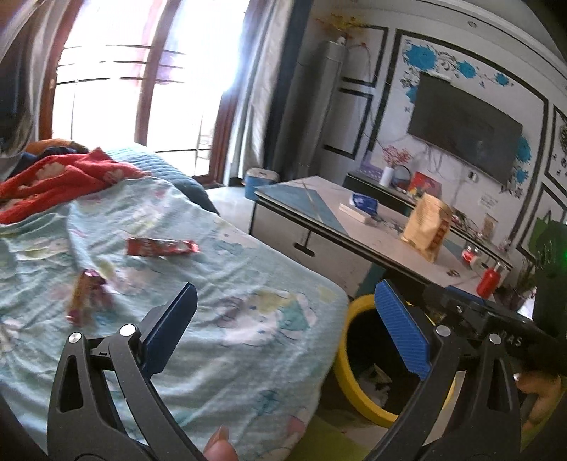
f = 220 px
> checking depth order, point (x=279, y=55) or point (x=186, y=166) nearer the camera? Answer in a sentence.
I'd say point (x=279, y=55).
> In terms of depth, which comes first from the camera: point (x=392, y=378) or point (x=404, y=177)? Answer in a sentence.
Point (x=392, y=378) is nearer the lens.
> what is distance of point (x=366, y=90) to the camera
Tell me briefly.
2.01 meters or so.
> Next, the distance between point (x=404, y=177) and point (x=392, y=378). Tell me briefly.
Best guess: 2.14 meters.
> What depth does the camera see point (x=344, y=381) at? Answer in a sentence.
It's 0.23 meters away.
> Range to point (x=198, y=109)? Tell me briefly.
1.65 meters.
